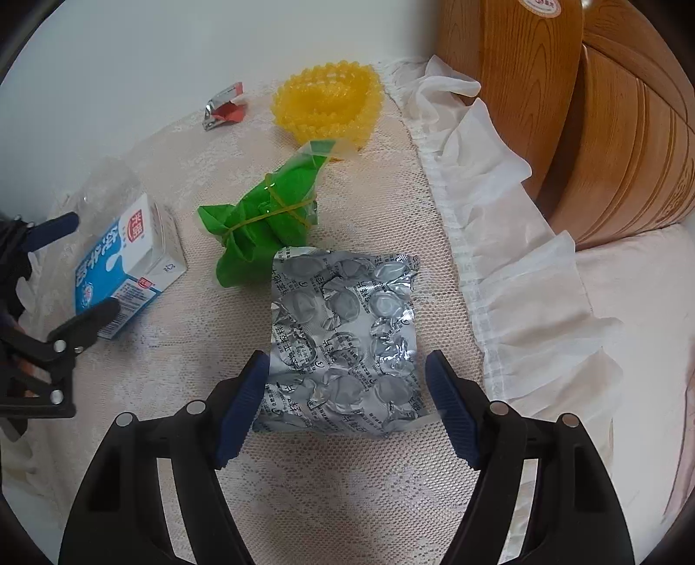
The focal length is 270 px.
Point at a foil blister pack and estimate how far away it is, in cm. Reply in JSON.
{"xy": [343, 328], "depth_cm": 11.7}
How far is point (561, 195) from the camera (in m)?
0.251
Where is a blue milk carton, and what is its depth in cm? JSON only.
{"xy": [131, 265], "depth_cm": 12.8}
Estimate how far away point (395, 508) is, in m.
0.102
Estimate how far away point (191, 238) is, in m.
0.178
